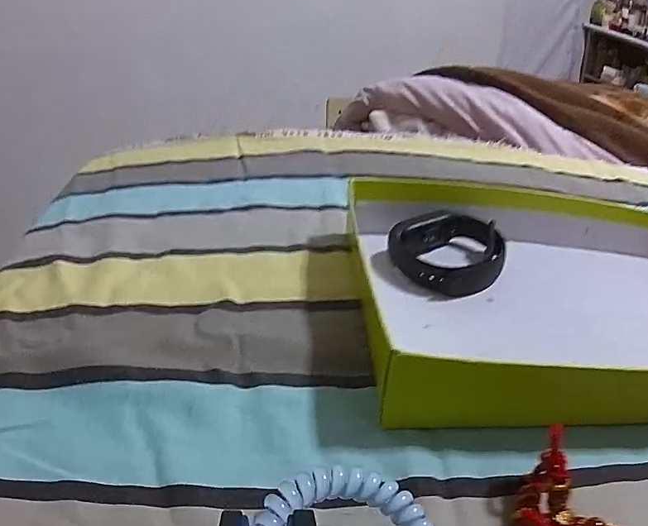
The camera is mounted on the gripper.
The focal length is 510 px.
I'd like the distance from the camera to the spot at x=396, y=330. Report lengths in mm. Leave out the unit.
217
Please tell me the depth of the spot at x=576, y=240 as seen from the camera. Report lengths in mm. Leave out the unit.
300
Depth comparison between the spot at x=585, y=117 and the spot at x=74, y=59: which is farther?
spot at x=74, y=59
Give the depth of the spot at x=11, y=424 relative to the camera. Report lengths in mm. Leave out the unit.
161
